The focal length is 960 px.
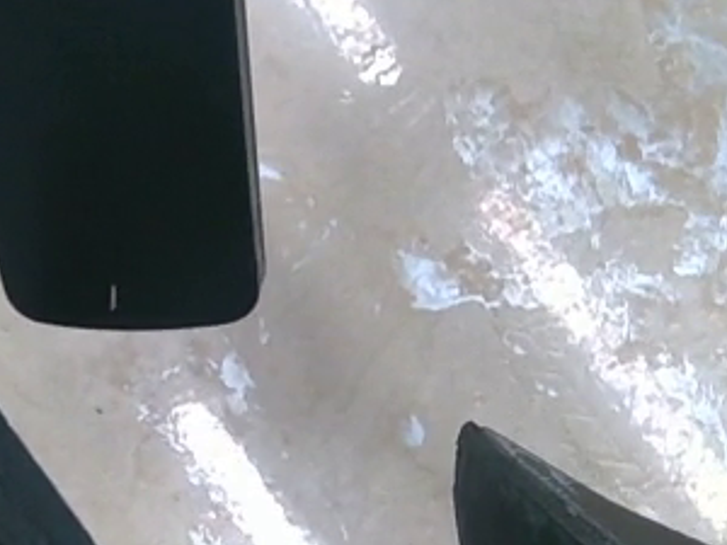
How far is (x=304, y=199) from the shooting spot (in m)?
0.311

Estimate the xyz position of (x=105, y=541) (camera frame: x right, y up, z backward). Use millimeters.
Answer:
(-86, -90, -308)

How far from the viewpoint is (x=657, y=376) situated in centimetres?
30.5

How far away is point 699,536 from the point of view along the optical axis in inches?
11.90

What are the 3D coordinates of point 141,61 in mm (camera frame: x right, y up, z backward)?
(-26, 25, -112)

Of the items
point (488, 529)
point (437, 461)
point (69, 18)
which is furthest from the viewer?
point (437, 461)

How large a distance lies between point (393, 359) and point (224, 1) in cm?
20.8

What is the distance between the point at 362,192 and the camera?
1.020 ft

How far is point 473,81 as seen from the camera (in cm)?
31.2

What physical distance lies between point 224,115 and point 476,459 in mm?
60

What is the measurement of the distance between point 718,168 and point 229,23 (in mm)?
231

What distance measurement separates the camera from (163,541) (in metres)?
0.307

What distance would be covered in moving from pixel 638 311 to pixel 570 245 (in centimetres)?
2.9

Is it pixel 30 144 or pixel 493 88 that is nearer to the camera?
pixel 30 144

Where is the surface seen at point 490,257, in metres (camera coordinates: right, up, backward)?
(0.039, 0.004, -0.309)

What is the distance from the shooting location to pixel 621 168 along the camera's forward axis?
30.9cm

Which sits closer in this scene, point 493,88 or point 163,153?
point 163,153

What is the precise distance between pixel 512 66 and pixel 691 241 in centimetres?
7.7

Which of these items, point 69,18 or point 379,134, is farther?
point 379,134

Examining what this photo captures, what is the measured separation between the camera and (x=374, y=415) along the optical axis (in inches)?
12.10

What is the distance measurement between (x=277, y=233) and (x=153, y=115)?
19.4 centimetres

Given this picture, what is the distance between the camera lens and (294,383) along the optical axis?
0.308 m

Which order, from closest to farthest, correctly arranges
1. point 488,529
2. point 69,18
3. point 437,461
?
point 69,18, point 488,529, point 437,461
